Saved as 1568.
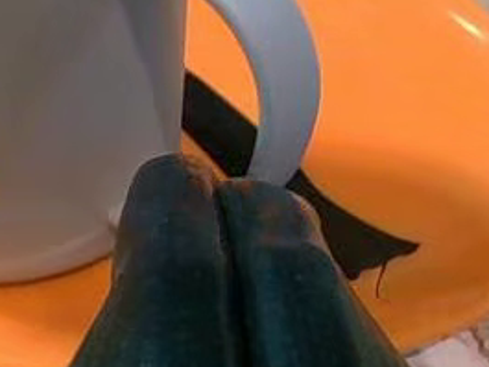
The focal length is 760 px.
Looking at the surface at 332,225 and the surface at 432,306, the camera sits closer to the surface at 432,306.
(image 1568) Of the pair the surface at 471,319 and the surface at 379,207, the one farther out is the surface at 379,207.
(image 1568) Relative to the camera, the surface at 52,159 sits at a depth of 13.0 cm.
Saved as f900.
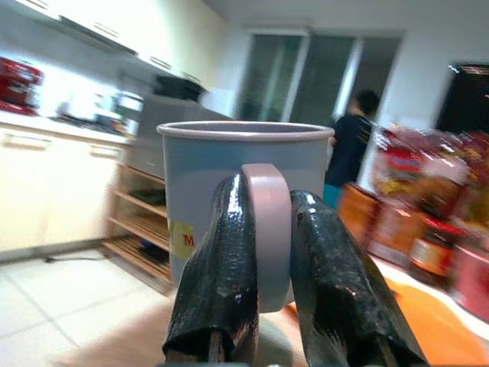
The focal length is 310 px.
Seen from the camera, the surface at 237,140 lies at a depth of 11.4 cm.
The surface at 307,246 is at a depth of 6.7 cm.
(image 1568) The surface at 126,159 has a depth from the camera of 14.4 cm.
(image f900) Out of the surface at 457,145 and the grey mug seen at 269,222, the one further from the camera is the surface at 457,145.
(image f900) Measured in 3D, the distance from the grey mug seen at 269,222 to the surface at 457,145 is 63.7 cm.
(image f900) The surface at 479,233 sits 53.4 cm from the camera.
